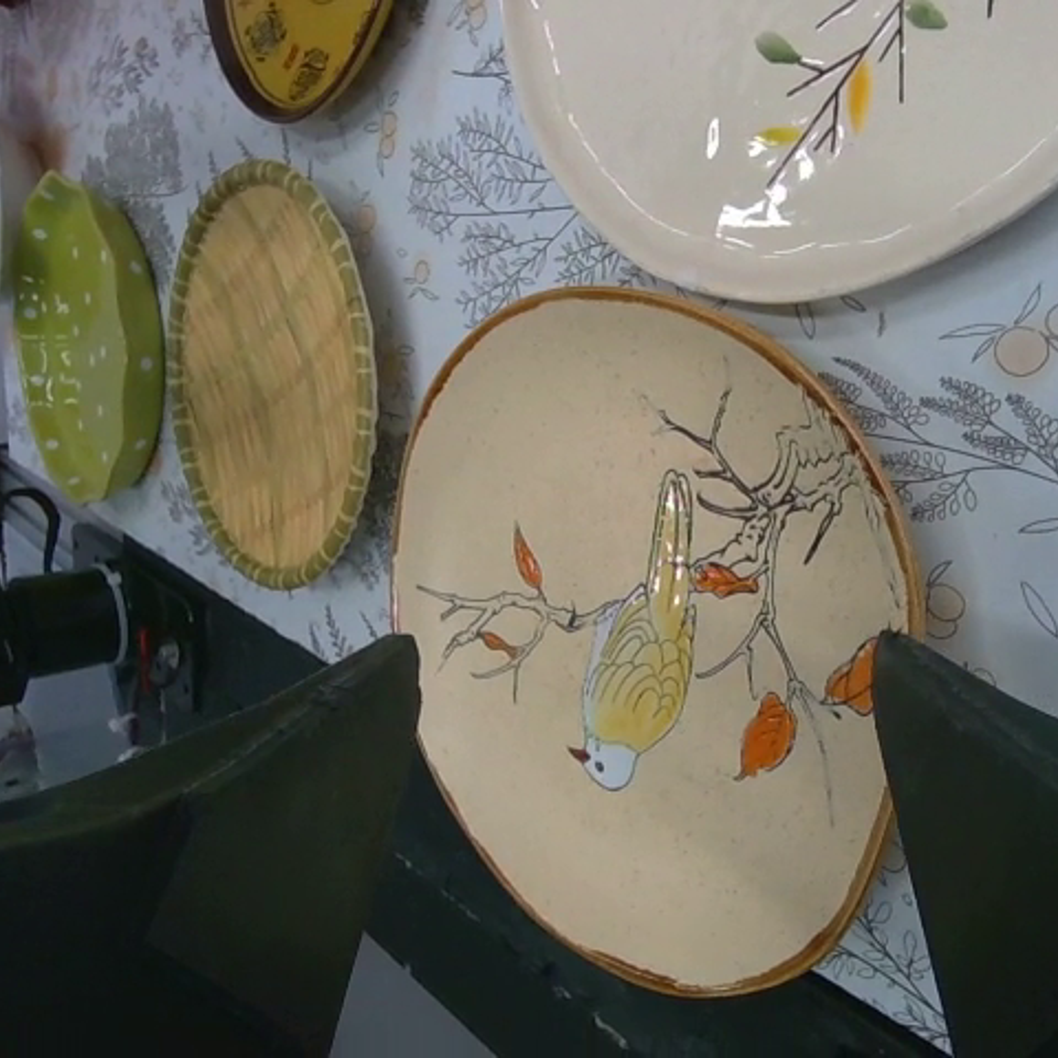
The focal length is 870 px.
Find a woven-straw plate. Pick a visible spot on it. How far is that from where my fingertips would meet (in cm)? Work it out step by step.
Where the fingertips would meet: pixel (645, 650), depth ≈ 14.9 cm
Woven-straw plate: pixel (272, 384), depth ≈ 38.8 cm
Forward = object depth - fingertip depth = 38.8 - 14.9 = 23.9 cm
Right of the fingertips ≈ -17.0 cm
Down from the fingertips ≈ -8.8 cm
Distance = sqrt(forward^2 + right^2 + down^2) = sqrt(23.9^2 + (-17.0)^2 + (-8.8)^2) = 30.6 cm
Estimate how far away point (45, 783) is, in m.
0.762
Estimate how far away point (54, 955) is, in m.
0.059
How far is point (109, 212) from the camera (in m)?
0.474
